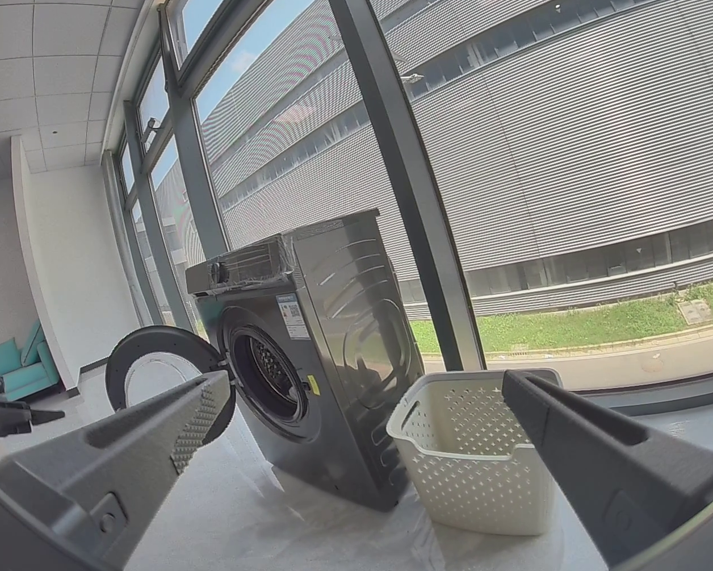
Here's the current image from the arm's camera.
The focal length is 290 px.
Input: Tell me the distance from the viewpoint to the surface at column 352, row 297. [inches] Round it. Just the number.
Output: 30
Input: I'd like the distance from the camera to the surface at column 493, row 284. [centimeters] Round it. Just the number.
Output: 91
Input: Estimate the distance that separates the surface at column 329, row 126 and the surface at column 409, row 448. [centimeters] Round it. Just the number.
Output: 111
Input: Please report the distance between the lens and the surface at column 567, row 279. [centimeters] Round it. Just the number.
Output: 76
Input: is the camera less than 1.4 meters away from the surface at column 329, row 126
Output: yes
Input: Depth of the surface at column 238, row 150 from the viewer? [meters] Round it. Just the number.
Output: 1.51
